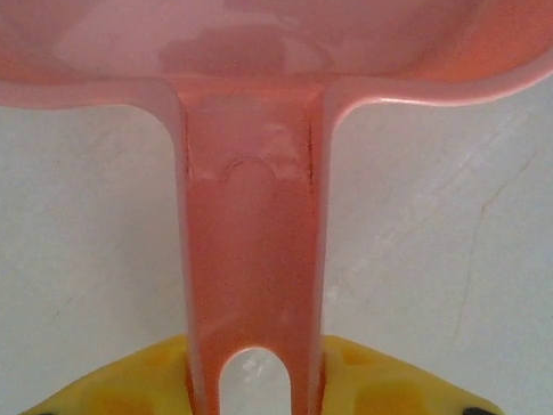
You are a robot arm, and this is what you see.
For this image, determine the depth of the white tabletop at column 24, row 254.
A. 0.076 metres
B. 0.107 metres
C. 0.151 metres
Answer:
B.
Quick check: how far is the salmon-pink plastic dustpan at column 252, row 15 from the white tabletop at column 24, row 254?
A. 0.021 metres
B. 0.011 metres
C. 0.079 metres
D. 0.041 metres
Answer:
C.
When you look at this photo, can you tell me which of the two, pixel column 275, row 379 or the salmon-pink plastic dustpan at column 252, row 15, is positioned farther away from the camera that took it?
A. pixel column 275, row 379
B. the salmon-pink plastic dustpan at column 252, row 15
Answer:
A.
